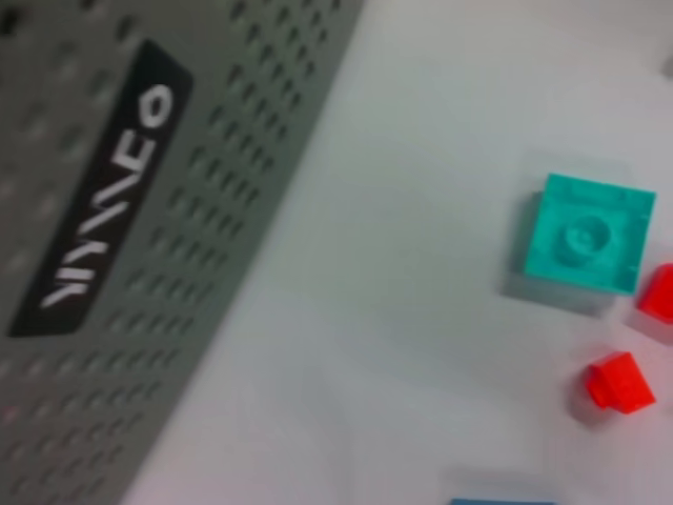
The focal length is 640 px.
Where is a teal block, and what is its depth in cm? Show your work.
Position in the image: (587, 244)
Edges: (578, 284), (600, 183)
Span in pixels = sqrt((600 - 578)^2 + (284 - 183)^2) = 103 px
True span: about 3.2 cm
Depth = focal length * true span / span in pixels = 640 * 3.2 / 103 = 19.9 cm
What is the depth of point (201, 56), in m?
0.13
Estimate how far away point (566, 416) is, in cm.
19.8
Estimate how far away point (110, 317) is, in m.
0.14
